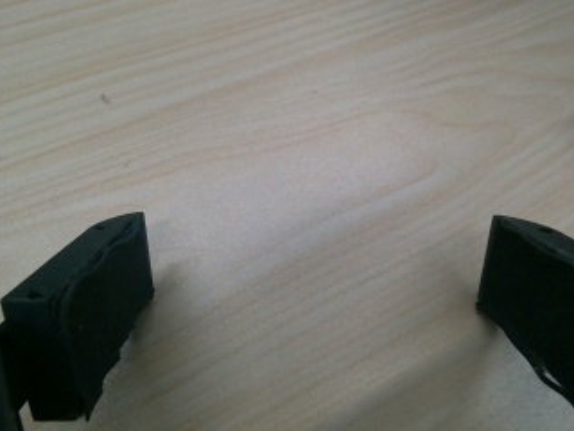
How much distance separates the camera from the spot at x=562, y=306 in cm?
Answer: 6.8
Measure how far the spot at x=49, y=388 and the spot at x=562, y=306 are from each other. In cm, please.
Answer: 8.7
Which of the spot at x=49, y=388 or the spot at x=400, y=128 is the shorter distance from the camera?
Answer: spot at x=49, y=388
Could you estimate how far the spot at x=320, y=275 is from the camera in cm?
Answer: 10.2
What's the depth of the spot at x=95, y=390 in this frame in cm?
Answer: 6.5
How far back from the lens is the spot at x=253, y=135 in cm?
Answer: 12.4
